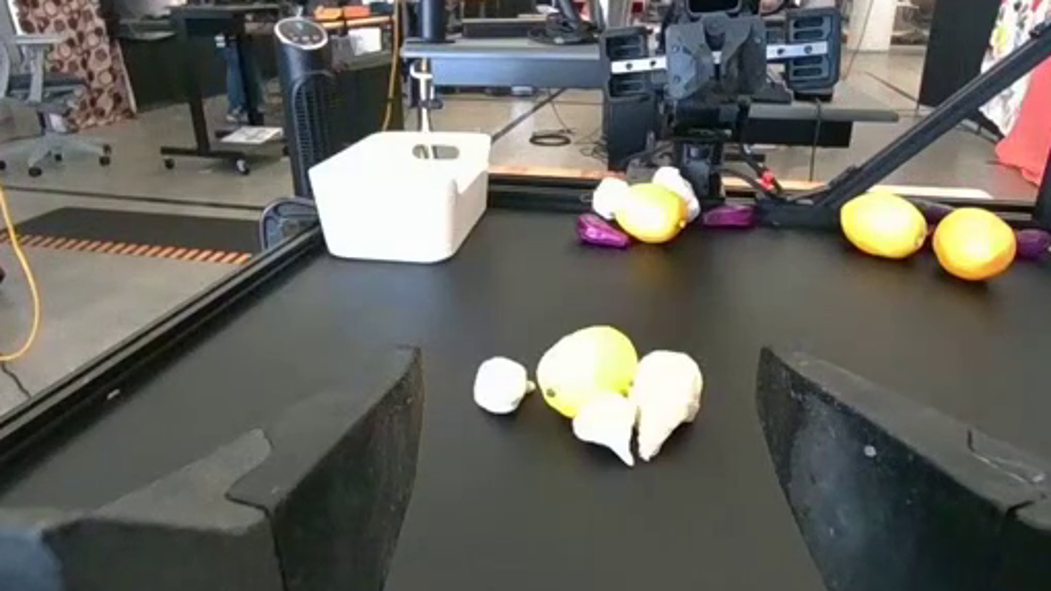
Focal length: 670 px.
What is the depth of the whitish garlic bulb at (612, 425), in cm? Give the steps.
True size: about 2.9 cm
Edges: (602, 444), (627, 397)
Apparent size = sqrt((627 - 602)^2 + (444 - 397)^2) = 53 px
Depth = focal length * true size / apparent size = 670 * 2.9 / 53 = 36.7 cm
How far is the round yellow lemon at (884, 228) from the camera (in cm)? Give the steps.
True size: about 6.1 cm
Edges: (884, 194), (884, 256)
Apparent size = 256 - 194 = 62 px
Depth = focal length * true size / apparent size = 670 * 6.1 / 62 = 65.9 cm
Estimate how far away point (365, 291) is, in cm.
56.9
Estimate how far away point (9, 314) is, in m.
2.307
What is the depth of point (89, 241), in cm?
290.3
